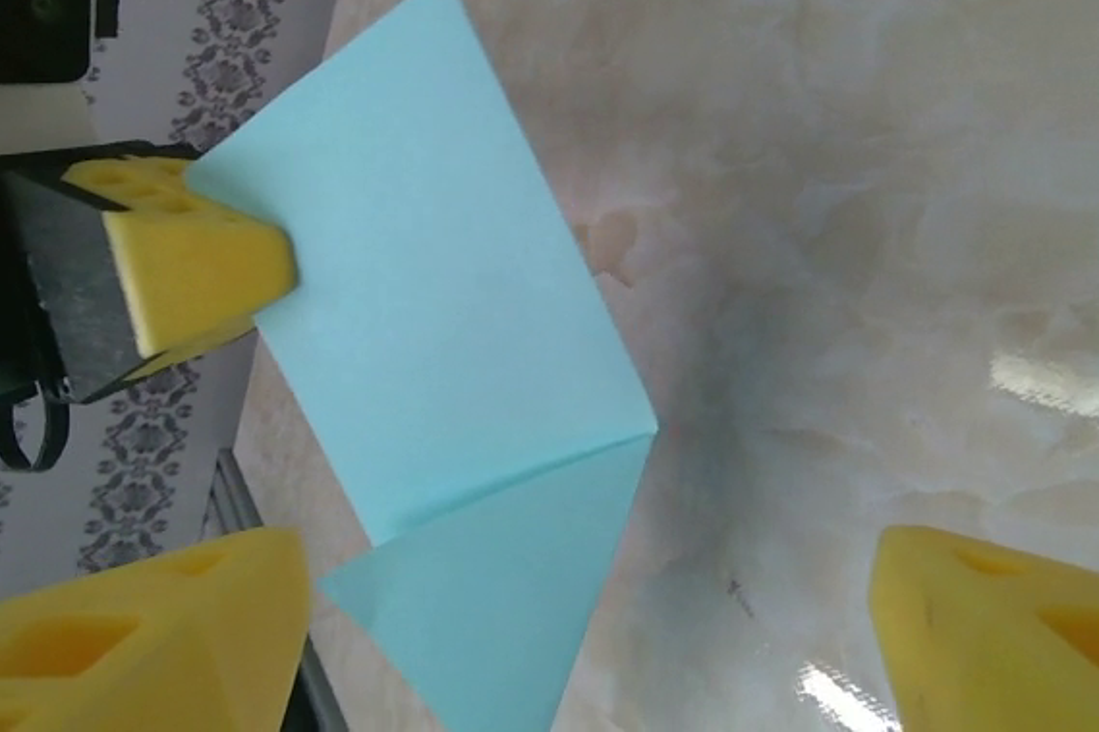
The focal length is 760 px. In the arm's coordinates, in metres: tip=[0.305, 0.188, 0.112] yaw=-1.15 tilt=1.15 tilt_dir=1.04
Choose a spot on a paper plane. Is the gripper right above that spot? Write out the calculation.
Paper plane: at (435, 348)
Where the gripper would land: (992, 568)
Gap right in the image ≈ -0.069 m
Gap up in the image ≈ 0.046 m
Image right, in the arm's axes = (cos(yaw), sin(yaw)) = (cos(-1.15), sin(-1.15)) = (0.408, -0.913)
Image up, in the arm's axes = (-sin(yaw), cos(yaw)) = (0.913, 0.408)
Move = gap right × image right + gap up × image up = -0.069 × (0.408, -0.913) + 0.046 × (0.913, 0.408) = (0.014, 0.082) m
Target = tip + move = (0.305, 0.188) + (0.014, 0.082) = (0.319, 0.270) m
Length of the move = √(0.014² + 0.082²) = 0.083 m
Lined up (within 0.02 m)? 0.083 ≥ 0.02, so no
